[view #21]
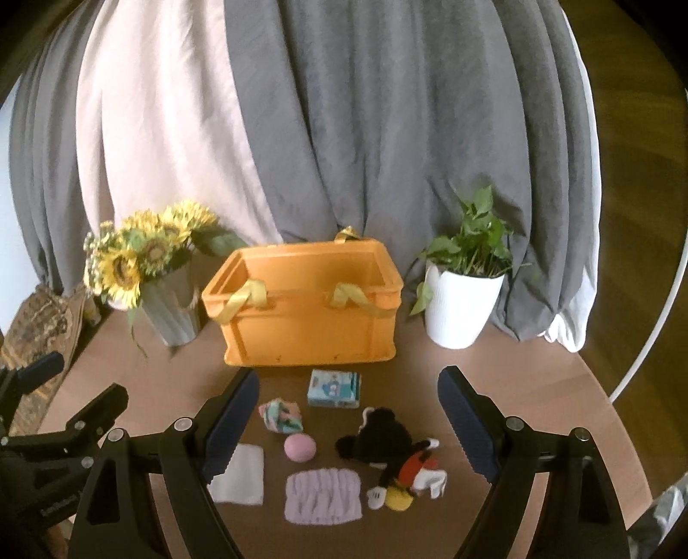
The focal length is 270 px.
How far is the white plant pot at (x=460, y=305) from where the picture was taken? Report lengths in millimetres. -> About 388 millimetres from the camera.
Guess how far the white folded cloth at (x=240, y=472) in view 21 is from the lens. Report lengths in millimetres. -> 251 millimetres from the camera.
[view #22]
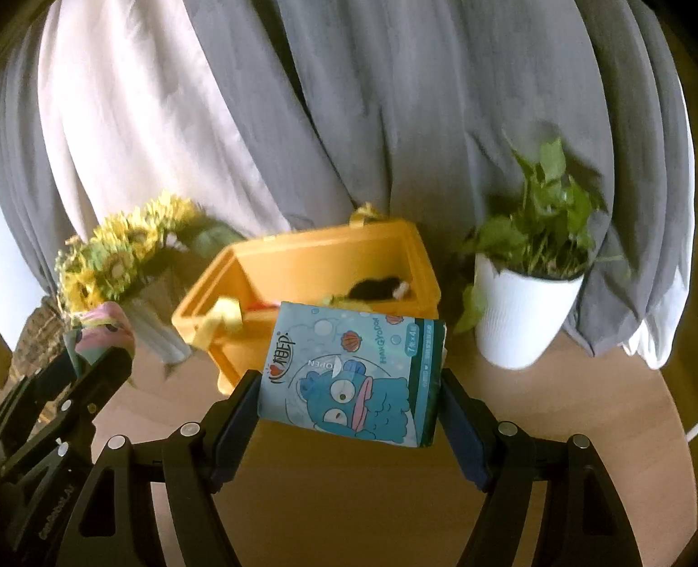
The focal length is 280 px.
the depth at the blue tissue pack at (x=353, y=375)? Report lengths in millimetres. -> About 97 millimetres from the camera.
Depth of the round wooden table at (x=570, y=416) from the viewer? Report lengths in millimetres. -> Roughly 232 millimetres.
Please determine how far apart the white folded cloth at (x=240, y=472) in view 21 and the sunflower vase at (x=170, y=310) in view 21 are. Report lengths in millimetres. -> About 309 millimetres apart.
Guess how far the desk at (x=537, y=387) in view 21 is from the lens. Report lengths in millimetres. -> I'd estimate 351 millimetres.
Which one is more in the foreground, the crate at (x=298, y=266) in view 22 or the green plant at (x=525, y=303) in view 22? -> The green plant, I think.
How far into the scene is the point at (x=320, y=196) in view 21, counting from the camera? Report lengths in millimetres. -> 458 millimetres, roughly.
